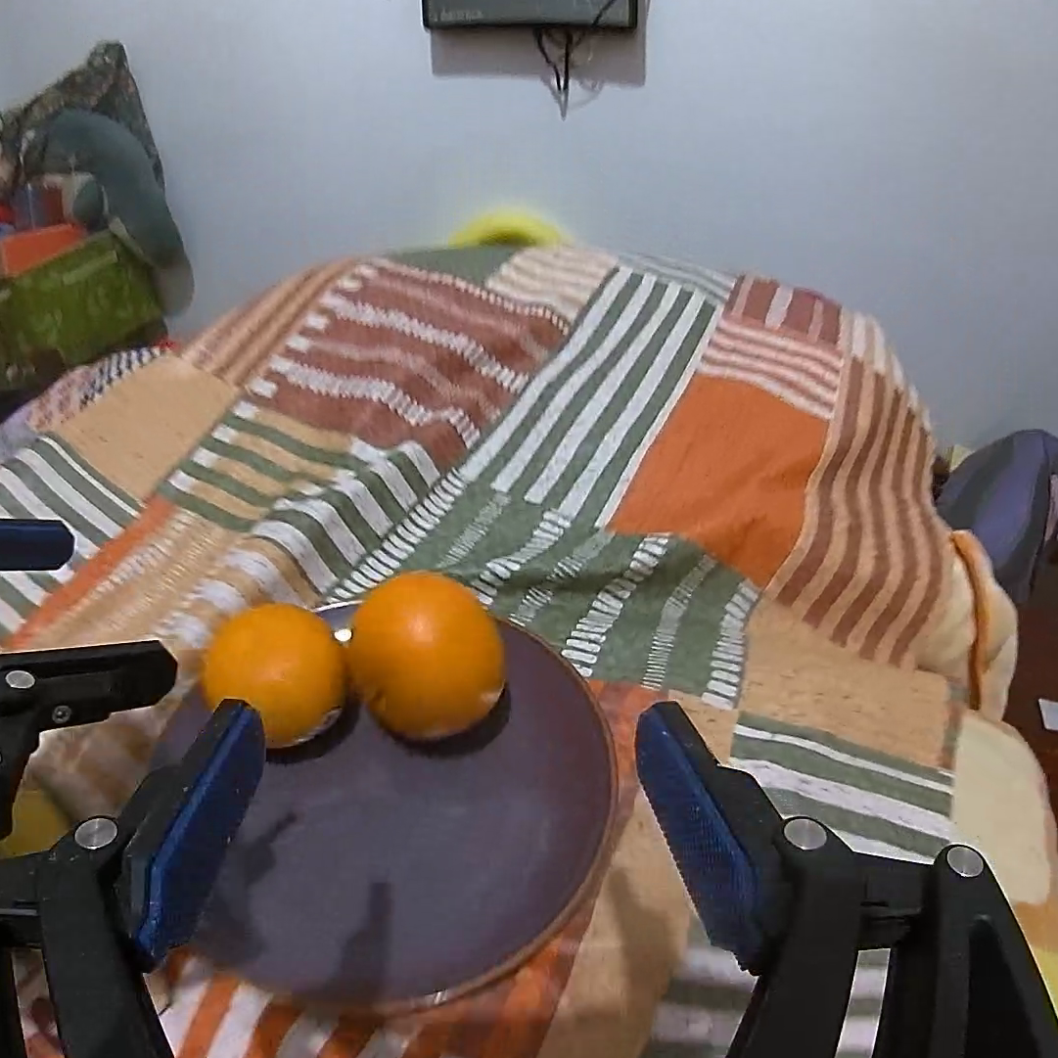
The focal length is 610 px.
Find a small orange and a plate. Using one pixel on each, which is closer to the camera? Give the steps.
Small orange: at (428, 665), depth: about 22.5 cm
Plate: at (385, 877), depth: about 20.3 cm
Compare the depths: 20.3 < 22.5
Closer to the camera: plate
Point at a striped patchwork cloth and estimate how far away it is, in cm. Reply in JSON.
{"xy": [672, 471], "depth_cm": 36.2}
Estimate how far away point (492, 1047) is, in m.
0.15
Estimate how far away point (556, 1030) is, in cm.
15.8
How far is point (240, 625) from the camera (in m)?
0.25
